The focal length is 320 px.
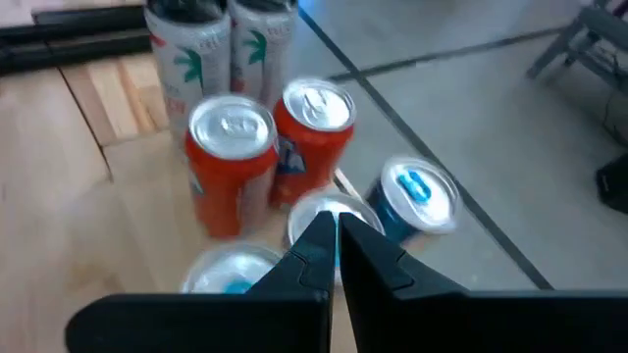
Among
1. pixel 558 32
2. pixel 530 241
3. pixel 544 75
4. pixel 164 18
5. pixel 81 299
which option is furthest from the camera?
pixel 558 32

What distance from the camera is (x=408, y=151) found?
5.424ft

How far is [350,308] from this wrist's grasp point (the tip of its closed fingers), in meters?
0.03

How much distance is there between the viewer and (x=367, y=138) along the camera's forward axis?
5.383ft

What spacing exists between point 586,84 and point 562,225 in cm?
156.0

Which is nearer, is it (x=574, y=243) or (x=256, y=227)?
(x=256, y=227)

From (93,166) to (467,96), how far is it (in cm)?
216.2

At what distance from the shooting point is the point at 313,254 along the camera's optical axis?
0.07 meters

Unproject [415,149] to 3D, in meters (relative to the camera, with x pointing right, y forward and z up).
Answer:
(0.544, 1.673, 0.122)

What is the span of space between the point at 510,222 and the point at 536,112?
3.348ft

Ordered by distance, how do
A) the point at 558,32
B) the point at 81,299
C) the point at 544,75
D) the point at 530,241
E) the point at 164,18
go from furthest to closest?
1. the point at 558,32
2. the point at 544,75
3. the point at 530,241
4. the point at 81,299
5. the point at 164,18

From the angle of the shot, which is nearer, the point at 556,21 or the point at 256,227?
the point at 256,227

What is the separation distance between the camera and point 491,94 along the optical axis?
2116 millimetres

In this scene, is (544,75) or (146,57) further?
(544,75)

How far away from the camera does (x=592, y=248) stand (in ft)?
5.05

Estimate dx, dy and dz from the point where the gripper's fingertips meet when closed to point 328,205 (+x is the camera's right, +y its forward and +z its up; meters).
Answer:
(-0.002, 0.065, 0.001)

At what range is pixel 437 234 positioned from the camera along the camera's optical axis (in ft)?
0.60

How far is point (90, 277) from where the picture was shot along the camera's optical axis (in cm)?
28.6

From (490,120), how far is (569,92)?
943 millimetres

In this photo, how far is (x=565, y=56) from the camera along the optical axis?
2.60 m

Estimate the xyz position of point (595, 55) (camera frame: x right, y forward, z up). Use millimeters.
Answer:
(2009, 2234, 831)

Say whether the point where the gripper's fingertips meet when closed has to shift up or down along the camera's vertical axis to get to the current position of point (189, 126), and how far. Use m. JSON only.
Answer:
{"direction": "up", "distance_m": 0.048}

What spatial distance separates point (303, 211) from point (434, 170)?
9.3cm

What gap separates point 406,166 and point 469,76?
2.33 metres

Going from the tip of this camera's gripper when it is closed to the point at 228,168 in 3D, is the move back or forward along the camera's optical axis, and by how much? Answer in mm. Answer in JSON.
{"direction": "forward", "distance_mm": 88}

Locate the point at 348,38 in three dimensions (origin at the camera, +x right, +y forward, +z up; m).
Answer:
(0.249, 2.146, 0.905)

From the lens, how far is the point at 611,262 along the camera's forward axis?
151.2 centimetres
